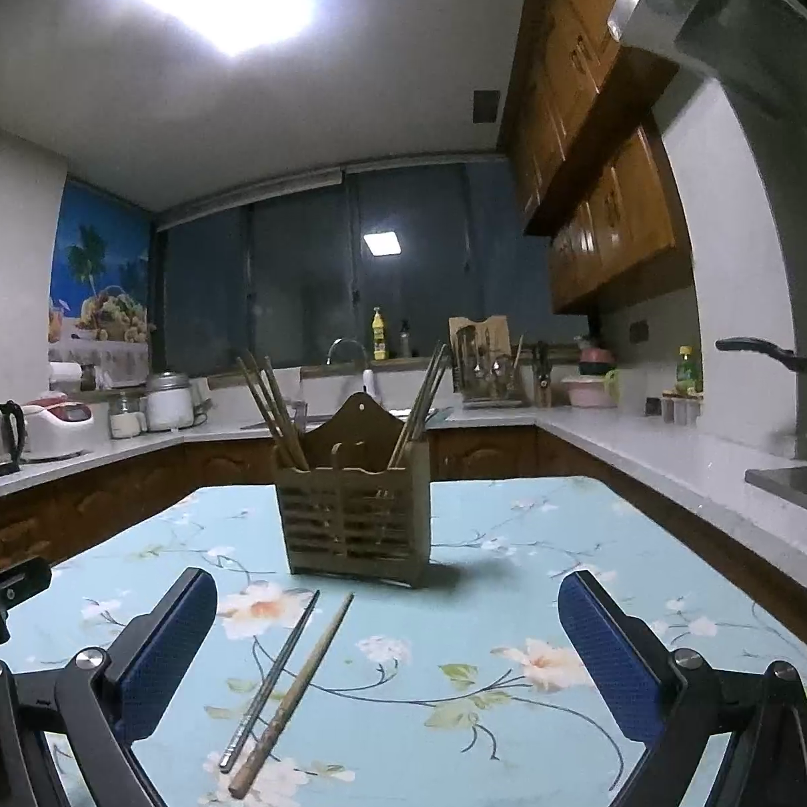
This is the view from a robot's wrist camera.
* **the slatted wooden utensil holder measured width:** 15.4 cm.
* **distance from camera to the wooden chopstick at 241,784:** 15.2 cm.
